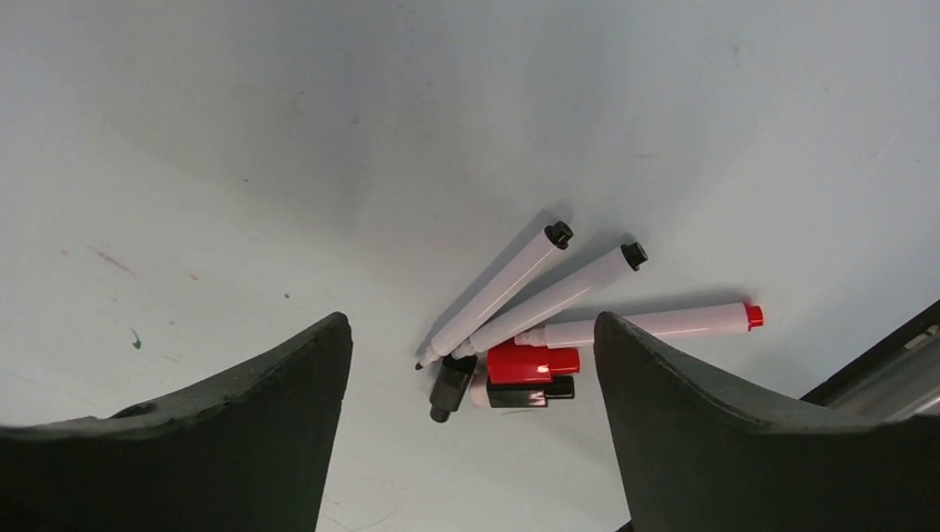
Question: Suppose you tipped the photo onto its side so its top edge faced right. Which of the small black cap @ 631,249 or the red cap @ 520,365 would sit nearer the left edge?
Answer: the red cap

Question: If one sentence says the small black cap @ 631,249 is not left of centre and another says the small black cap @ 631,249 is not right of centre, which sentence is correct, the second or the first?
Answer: the first

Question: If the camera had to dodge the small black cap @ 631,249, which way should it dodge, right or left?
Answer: left

